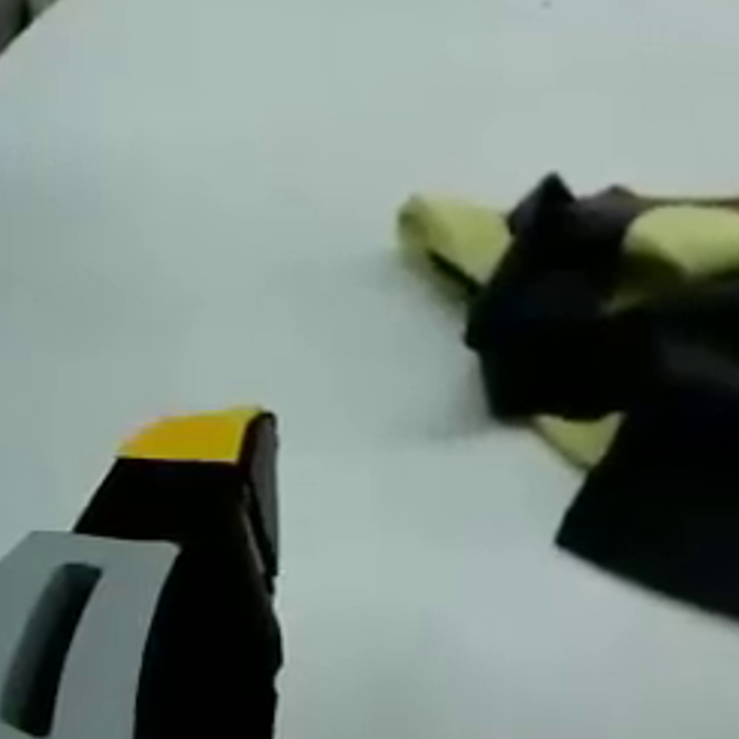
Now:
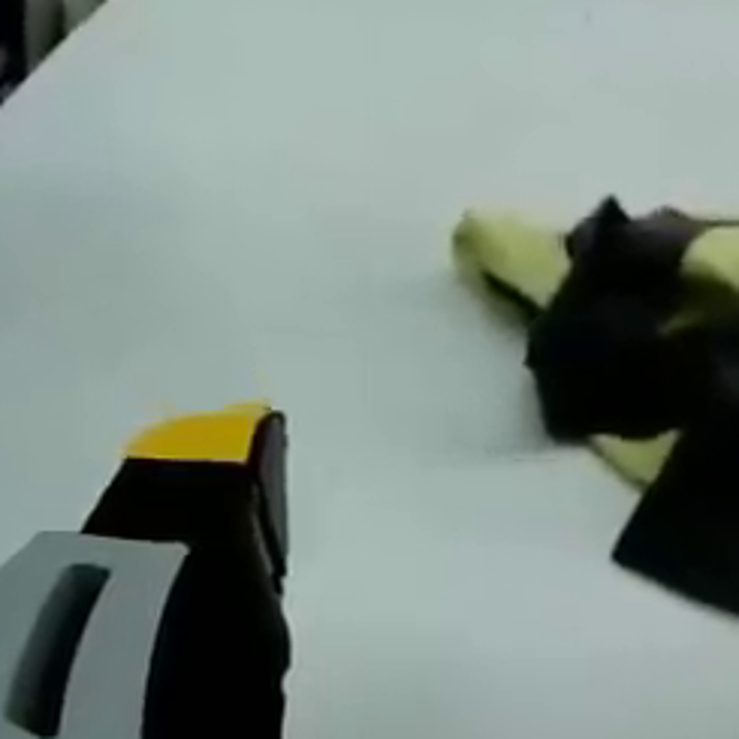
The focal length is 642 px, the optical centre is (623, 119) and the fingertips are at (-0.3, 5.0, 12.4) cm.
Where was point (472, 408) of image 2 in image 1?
[417, 391]
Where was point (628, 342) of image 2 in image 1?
[570, 321]
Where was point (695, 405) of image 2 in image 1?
[639, 387]
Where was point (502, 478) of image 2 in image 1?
[446, 461]
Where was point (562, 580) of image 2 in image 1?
[509, 567]
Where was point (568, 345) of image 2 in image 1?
[507, 324]
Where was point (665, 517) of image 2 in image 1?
[608, 501]
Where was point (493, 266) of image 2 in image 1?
[439, 247]
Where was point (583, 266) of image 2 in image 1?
[523, 244]
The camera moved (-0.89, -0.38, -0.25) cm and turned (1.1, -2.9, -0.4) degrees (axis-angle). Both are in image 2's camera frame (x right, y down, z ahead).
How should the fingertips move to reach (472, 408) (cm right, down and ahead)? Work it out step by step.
Same point in image 1: (417, 391)
Lens distortion: too large to triangulate
Estimated depth ≈ 20.1 cm
Right of the camera ≈ -5.2 cm
Down from the camera ≈ 10.0 cm
Offset = (right, down, depth) − fingertips = (-5.2, 10.0, 20.1) − (-0.3, 5.0, 12.4) = (-4.9, 5.0, 7.7) cm
Between the fingers? no
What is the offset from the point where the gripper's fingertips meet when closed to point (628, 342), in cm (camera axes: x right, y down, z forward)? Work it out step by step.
Same point in image 1: (570, 321)
Lens distortion: too large to triangulate
Estimated depth ≈ 20.1 cm
Right of the camera ≈ 0.2 cm
Down from the camera ≈ 7.3 cm
Offset = (right, down, depth) − fingertips = (0.2, 7.3, 20.1) − (-0.3, 5.0, 12.4) = (0.5, 2.3, 7.7) cm
Between the fingers? no
